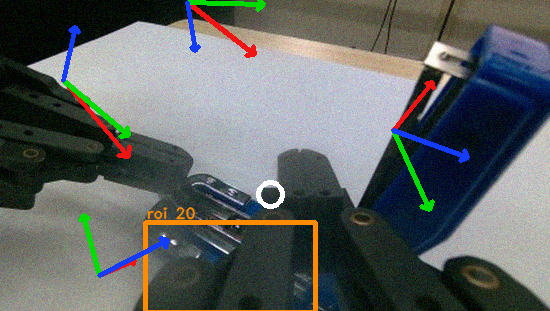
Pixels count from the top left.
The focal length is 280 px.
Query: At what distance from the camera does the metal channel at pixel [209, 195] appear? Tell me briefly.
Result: Around 170 millimetres.
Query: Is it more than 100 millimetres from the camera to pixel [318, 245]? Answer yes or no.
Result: no
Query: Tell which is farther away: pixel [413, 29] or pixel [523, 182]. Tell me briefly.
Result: Pixel [413, 29].
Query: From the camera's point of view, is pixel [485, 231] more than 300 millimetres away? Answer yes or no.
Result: no
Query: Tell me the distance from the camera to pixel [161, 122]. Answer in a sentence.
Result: The depth is 257 millimetres.
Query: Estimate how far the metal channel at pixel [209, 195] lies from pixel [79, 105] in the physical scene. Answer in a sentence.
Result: It's about 84 millimetres.
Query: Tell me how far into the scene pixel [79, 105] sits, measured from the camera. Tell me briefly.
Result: About 147 millimetres.
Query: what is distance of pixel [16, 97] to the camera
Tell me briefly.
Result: Roughly 130 millimetres from the viewpoint.
